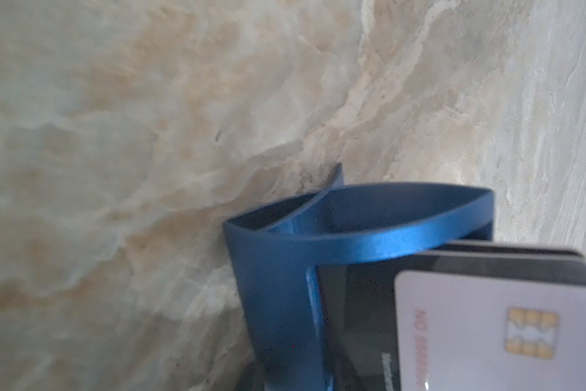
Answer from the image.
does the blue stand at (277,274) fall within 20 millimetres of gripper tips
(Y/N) N
